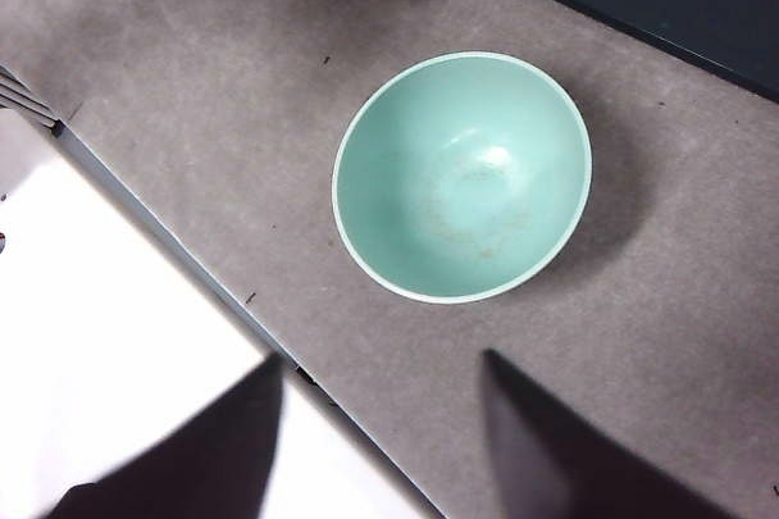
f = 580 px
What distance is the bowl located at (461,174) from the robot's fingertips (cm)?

Measured from the fingertips, the bowl located at (461,174) is 20.6 cm away.

